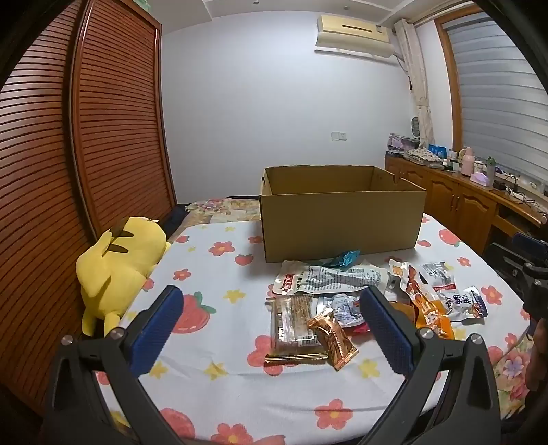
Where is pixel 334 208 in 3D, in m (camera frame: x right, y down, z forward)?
(0.095, -0.029, 0.312)

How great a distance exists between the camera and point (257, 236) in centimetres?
45.2

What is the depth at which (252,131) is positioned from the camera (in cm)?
195.9

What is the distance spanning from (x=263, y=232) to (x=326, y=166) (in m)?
0.283

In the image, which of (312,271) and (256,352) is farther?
(312,271)

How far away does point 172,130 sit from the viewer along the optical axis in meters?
1.896

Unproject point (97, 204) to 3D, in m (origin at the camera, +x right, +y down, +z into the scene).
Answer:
(-0.629, -0.084, 0.562)

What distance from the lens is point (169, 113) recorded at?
1807 millimetres

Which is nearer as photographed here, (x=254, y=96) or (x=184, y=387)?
(x=184, y=387)

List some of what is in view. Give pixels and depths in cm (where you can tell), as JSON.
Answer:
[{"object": "flowered sheet", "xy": [220, 362], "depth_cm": 18.9}, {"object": "teal wrapper", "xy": [344, 256], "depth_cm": 30.3}, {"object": "long white pack", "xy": [329, 279], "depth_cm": 28.7}, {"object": "clear brown bar pack", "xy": [290, 329]}, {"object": "open cardboard box", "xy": [341, 226], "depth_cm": 32.7}, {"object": "yellow plush toy", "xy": [120, 263], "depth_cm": 51.3}]

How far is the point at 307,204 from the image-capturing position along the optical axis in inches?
12.14

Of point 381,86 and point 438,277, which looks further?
point 381,86

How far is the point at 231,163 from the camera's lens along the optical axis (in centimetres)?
209.1

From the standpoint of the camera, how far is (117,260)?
0.517m

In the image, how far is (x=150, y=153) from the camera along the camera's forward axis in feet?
3.136

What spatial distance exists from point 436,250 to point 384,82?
7.684ft

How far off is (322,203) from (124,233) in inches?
24.67

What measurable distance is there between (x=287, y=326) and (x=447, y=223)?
167.9cm
